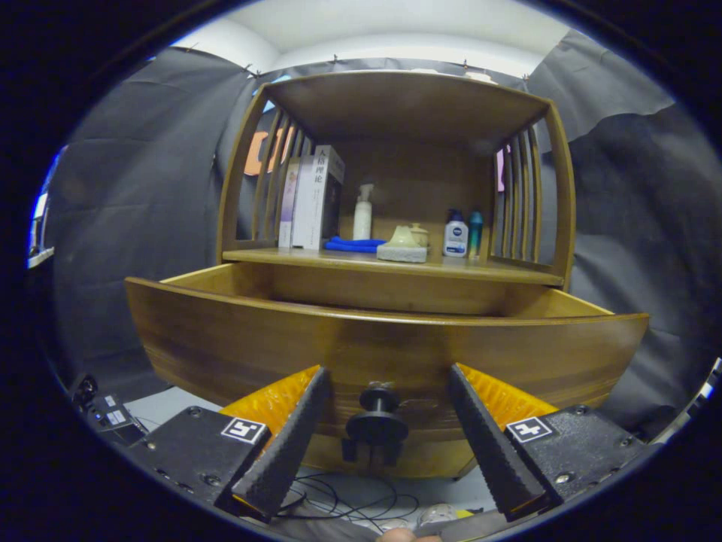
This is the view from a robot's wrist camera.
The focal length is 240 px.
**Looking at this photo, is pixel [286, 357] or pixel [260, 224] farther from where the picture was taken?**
pixel [260, 224]

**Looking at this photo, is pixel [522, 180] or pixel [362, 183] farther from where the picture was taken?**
pixel [362, 183]

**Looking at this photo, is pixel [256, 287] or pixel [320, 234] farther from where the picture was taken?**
pixel [320, 234]

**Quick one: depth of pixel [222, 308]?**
15.0 cm

